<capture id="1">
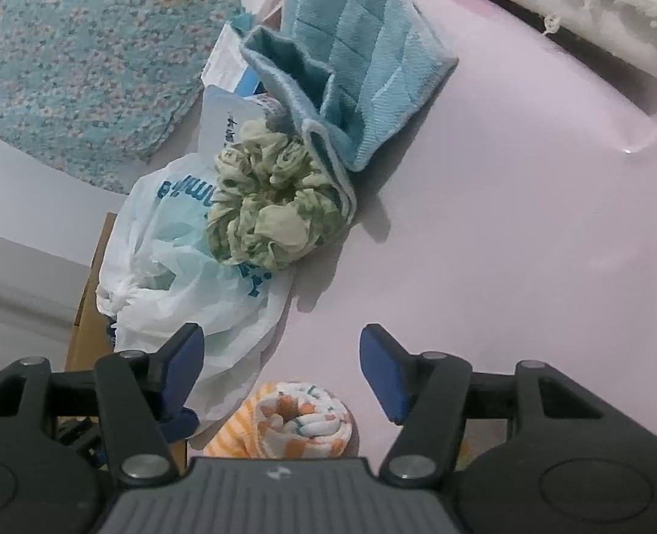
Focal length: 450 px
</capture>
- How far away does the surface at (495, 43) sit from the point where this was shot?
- About 0.164 meters.
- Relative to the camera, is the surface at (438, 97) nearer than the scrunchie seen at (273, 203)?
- yep
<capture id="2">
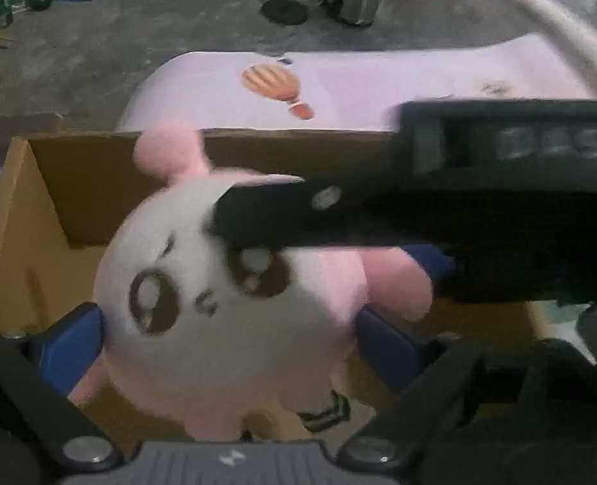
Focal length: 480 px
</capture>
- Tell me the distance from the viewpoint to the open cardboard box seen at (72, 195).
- The camera is 0.297 meters from the open cardboard box seen at (72, 195).
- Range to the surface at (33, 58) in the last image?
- About 1.118 meters.
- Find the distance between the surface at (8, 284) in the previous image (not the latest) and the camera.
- Somewhere near 1.532 meters.
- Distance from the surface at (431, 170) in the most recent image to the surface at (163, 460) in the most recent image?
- It's about 0.067 meters.
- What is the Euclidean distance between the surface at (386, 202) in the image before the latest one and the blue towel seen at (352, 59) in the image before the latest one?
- I'd say 0.082 meters.
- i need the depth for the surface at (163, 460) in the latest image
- It's 0.060 meters away.
